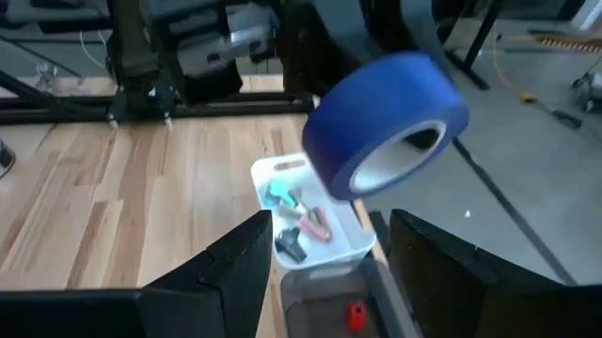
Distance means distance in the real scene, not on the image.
The direct distance between the point at [255, 322] and the point at [247, 256] works out to 0.9in.
Relative to the point at [247, 256], the point at [496, 168] is further back by 75.8in.
Along the camera's viewing axis, the point at [444, 280] is 2.8in out.
The range from the camera to the point at [209, 222] is 19.4in.
The distance from the point at [146, 206] to the point at [496, 168] is 84.2in.
From the viewpoint, the point at [146, 206] is farther than the point at [255, 322] by approximately 16.4in.
The point at [9, 22] lies at roughly 32.0in from the camera.
